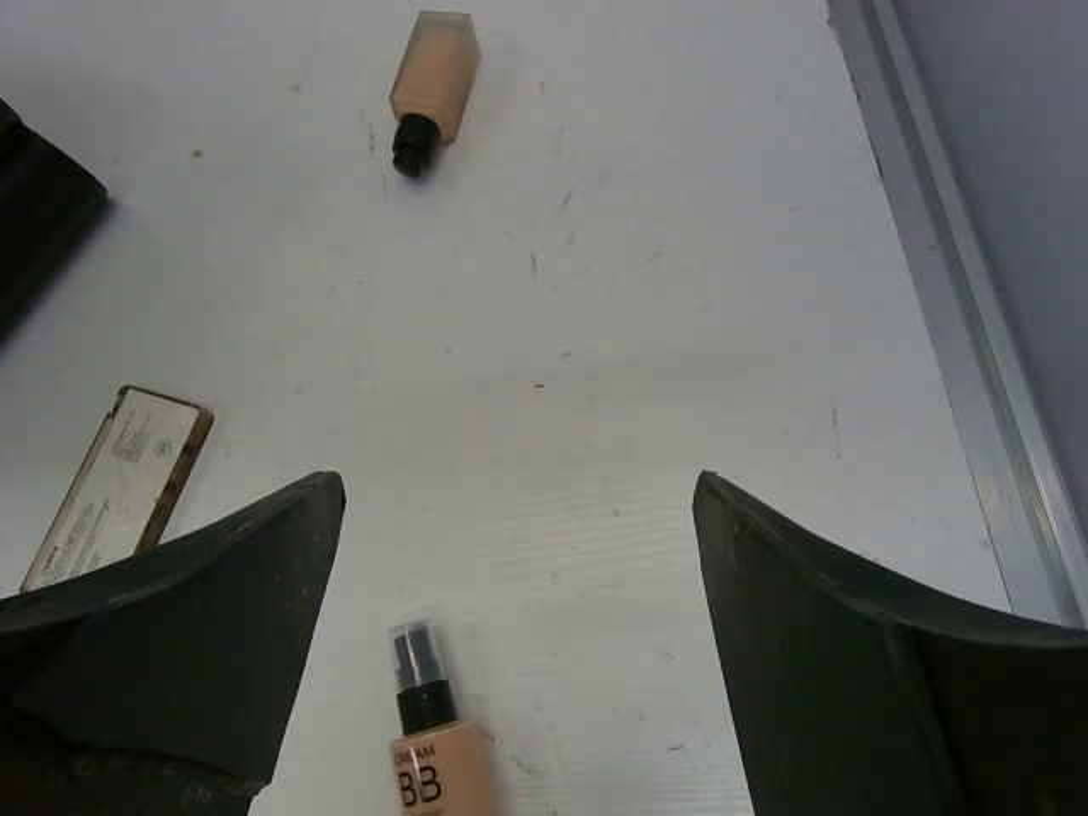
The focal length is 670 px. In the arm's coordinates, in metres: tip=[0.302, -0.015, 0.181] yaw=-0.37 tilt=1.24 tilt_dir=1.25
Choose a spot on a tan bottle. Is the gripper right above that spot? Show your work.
Tan bottle: at (439, 63)
Where the gripper would land: (577, 579)
Offset right in the picture: about -0.070 m
Offset up in the picture: about 0.272 m
Picture right, in the arm's axes = (cos(yaw), sin(yaw)) = (cos(-0.37), sin(-0.37)) = (0.932, -0.362)
Picture up, in the arm's axes = (-sin(yaw), cos(yaw)) = (0.362, 0.932)
Move = offset right * picture right + offset up * picture up = -0.070 * (0.932, -0.362) + 0.272 * (0.362, 0.932) = (0.033, 0.279) m
New position = tip + move = (0.302, -0.015) + (0.033, 0.279) = (0.335, 0.264) m
Length of the move = sqrt(0.033^2 + 0.279^2) = 0.281 m
Lined up (within 0.02 m)? 0.281 >= 0.02, so no
